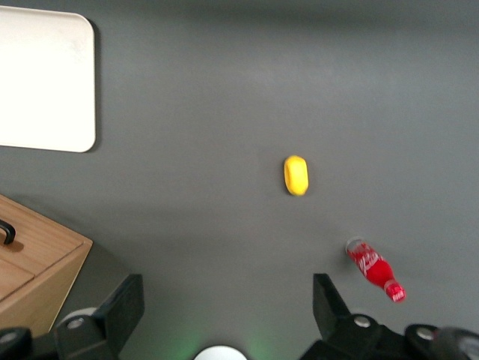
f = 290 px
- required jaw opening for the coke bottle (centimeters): 5.2
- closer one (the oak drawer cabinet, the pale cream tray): oak drawer cabinet
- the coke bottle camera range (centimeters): 53.4
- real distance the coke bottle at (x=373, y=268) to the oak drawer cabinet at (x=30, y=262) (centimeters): 61.6
